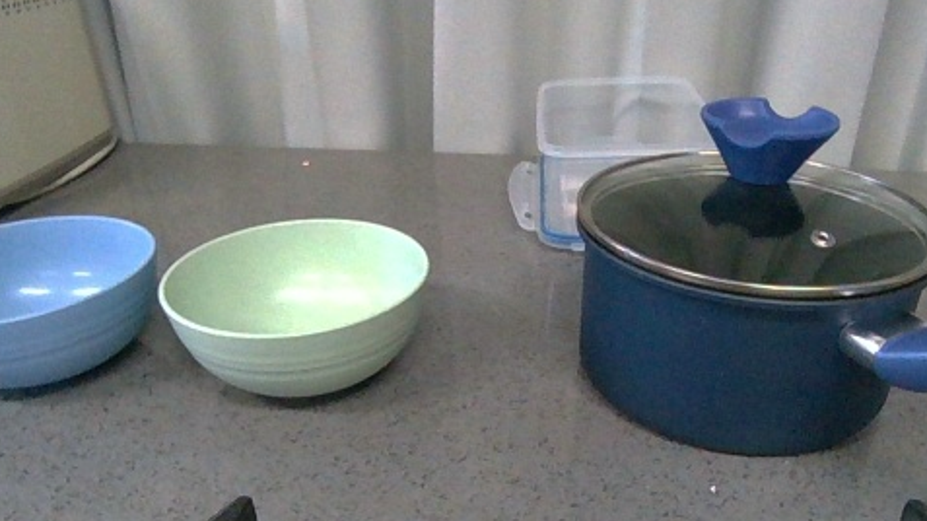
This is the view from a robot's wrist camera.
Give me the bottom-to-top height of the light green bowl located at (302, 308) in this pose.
roughly 2.2 in
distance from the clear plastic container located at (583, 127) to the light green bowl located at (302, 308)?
roughly 15.3 in
